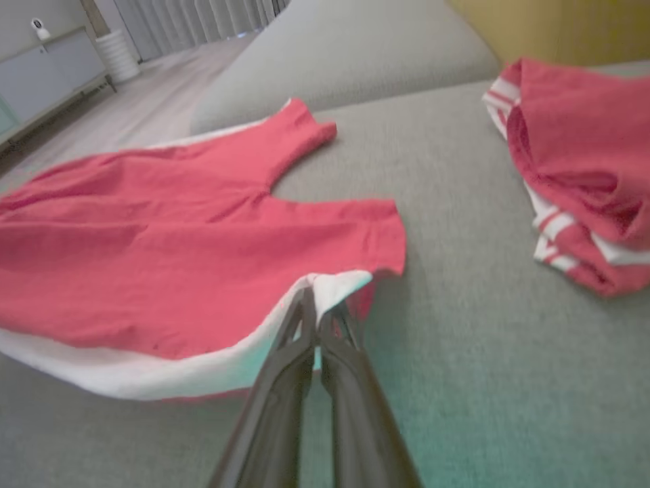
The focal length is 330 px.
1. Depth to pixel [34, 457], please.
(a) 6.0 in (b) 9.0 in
(a)
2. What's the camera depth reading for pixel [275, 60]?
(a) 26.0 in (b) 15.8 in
(a)
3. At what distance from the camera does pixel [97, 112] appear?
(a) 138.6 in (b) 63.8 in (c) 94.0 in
(c)
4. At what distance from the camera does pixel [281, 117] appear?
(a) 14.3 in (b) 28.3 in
(a)
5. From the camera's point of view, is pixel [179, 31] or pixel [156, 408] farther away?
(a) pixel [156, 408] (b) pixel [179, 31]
(b)
